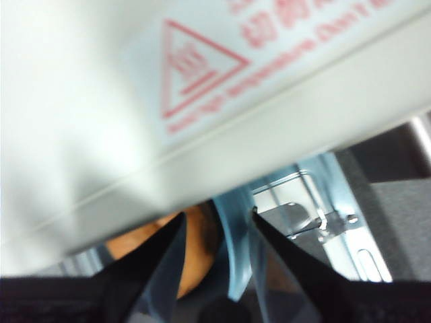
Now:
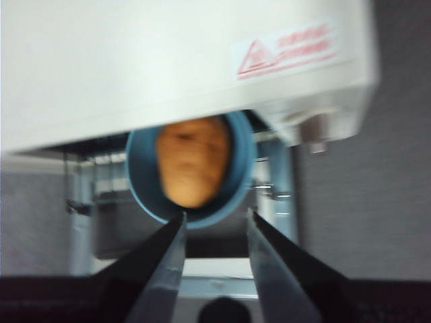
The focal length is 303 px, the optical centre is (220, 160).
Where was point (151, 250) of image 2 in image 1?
on the gripper
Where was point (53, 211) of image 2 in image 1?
hidden
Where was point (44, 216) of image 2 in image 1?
hidden
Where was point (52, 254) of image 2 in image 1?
out of view
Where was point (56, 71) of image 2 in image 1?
out of view
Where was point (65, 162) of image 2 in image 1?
hidden
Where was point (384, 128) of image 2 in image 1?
out of view
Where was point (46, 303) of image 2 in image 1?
on the gripper
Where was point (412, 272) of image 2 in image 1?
out of view
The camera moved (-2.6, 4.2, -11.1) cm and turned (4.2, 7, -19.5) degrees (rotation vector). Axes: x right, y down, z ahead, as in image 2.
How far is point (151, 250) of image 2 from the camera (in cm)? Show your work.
Same point in image 1: it moves with the camera, so can't triangulate
Depth by eye ≈ 9.4 cm
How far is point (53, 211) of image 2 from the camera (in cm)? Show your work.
Same point in image 1: hidden, so can't triangulate
Depth by eye ≈ 48.0 cm
